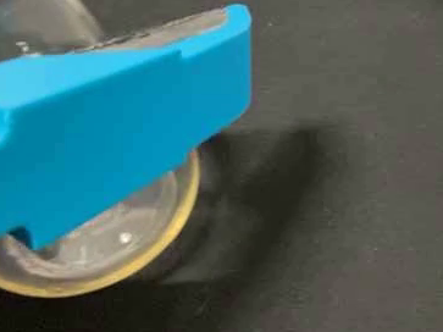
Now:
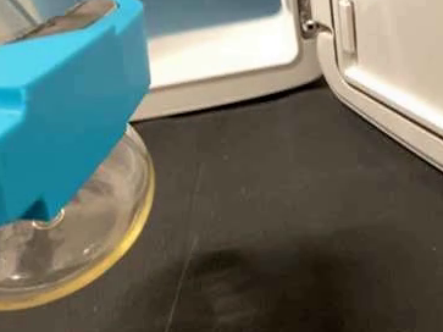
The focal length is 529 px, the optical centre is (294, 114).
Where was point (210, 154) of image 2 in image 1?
out of view
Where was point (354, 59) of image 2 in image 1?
out of view
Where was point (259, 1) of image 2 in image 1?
out of view
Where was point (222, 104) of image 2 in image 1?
out of view
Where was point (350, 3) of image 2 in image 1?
out of view
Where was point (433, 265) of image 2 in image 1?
out of view
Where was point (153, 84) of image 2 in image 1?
out of view
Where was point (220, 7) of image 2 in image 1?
out of view
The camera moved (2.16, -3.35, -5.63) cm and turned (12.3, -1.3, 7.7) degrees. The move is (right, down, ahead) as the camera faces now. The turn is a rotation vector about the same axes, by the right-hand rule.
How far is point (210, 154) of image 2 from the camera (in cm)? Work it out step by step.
In image 1: out of view, so can't triangulate
Depth ≈ 37.2 cm
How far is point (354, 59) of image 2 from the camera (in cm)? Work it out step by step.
In image 1: out of view, so can't triangulate
Depth ≈ 35.7 cm
